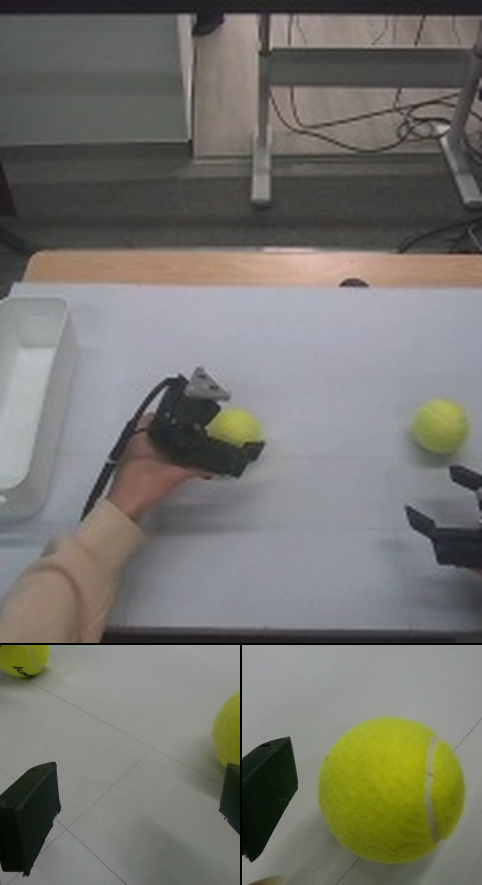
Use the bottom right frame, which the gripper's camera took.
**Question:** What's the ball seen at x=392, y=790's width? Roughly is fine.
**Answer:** 57 mm

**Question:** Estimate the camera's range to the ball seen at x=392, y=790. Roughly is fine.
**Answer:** 73 mm

